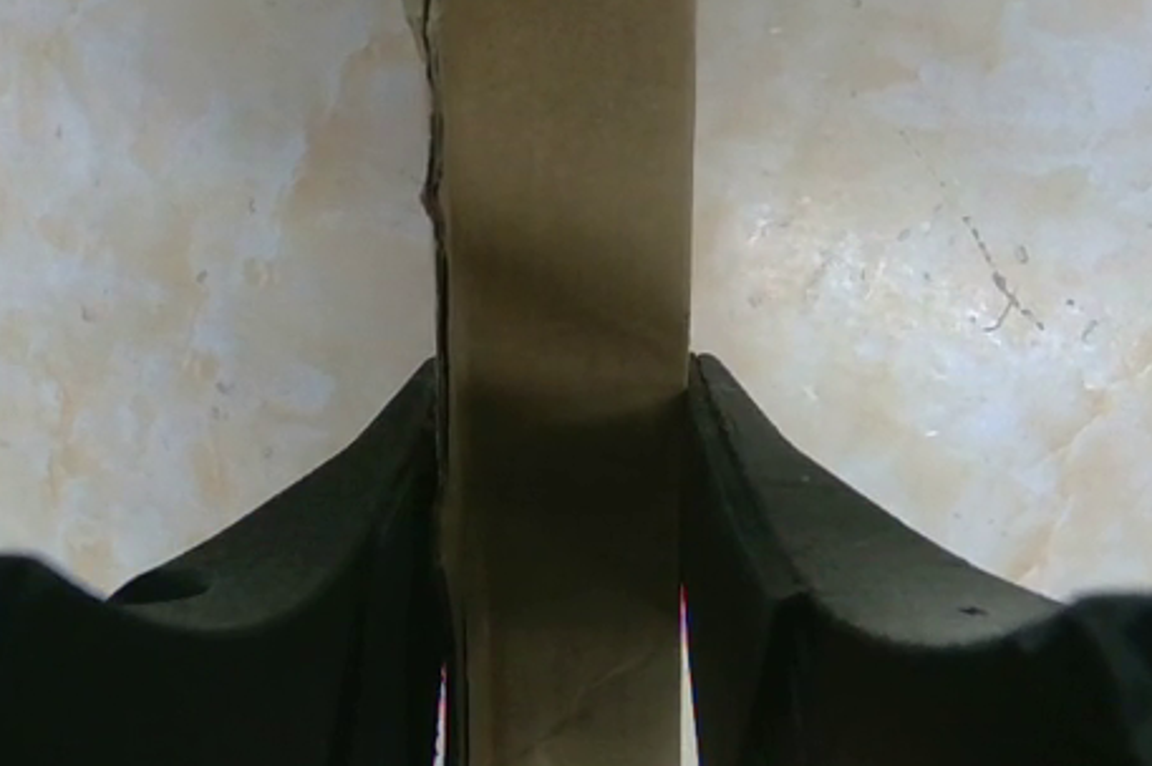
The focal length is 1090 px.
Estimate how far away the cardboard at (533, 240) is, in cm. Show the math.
True size ~ 2.8 cm
Edge pixels: (439, 239), (688, 243)
Size in pixels = sqrt((688 - 439)**2 + (243 - 239)**2) = 249 px
Distance from the camera = focal length * true size / size in pixels = 1090 * 2.8 / 249 = 12.3 cm
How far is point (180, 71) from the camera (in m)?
0.260
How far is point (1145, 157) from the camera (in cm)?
24.7
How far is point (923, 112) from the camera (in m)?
0.249
